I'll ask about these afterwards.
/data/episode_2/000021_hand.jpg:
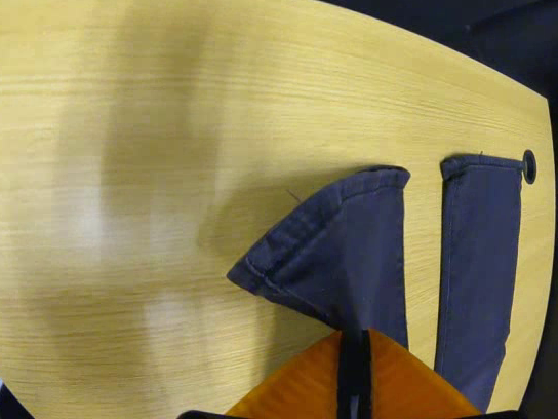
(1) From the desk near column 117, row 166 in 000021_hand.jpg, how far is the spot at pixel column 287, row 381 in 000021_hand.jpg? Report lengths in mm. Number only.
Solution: 139
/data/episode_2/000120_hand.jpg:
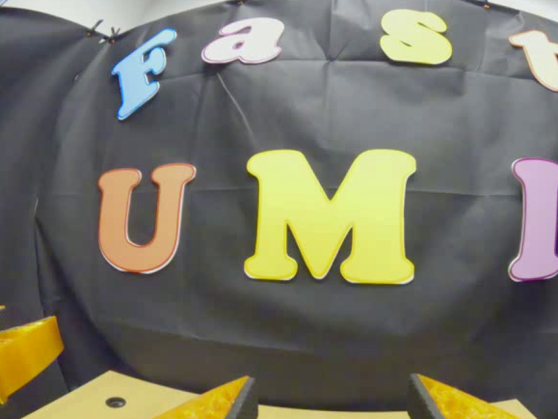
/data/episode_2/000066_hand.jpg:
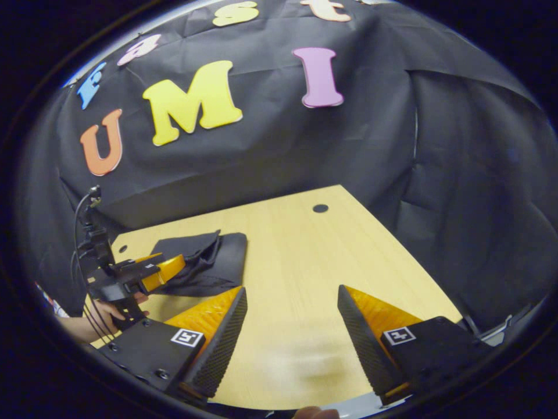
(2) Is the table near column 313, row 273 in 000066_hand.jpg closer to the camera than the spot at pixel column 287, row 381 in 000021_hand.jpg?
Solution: no
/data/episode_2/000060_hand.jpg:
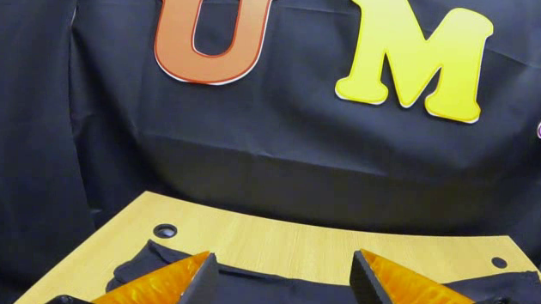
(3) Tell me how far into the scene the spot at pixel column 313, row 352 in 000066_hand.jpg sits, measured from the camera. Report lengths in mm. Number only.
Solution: 220
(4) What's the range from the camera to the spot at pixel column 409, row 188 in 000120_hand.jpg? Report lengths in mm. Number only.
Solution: 584
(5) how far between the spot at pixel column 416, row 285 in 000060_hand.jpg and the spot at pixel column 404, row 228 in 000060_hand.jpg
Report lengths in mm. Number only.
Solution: 645
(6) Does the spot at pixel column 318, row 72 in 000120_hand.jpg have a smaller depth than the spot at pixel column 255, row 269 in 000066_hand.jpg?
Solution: no
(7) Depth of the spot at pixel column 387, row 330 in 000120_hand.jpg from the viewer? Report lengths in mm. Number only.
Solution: 537
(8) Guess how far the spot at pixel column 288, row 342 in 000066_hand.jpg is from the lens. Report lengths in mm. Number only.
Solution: 247
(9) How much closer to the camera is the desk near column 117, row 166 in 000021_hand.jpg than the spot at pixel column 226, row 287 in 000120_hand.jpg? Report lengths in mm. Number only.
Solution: 479
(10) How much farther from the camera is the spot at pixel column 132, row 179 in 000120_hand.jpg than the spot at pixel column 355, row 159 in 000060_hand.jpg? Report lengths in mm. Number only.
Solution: 103
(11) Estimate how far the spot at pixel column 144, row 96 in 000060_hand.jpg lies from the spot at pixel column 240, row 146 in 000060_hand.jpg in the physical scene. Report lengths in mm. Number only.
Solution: 295
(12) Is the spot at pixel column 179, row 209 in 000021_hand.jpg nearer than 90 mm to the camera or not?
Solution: no
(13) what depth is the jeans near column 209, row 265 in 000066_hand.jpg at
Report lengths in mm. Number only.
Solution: 412
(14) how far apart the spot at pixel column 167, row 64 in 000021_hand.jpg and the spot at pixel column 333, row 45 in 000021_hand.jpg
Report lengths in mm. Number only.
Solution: 119
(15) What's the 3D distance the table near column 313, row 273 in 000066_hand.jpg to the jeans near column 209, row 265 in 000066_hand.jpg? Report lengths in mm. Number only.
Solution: 248
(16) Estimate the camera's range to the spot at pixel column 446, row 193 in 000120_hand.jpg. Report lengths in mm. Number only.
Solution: 563
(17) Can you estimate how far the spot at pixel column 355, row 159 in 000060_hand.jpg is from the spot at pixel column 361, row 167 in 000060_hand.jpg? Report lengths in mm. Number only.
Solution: 28
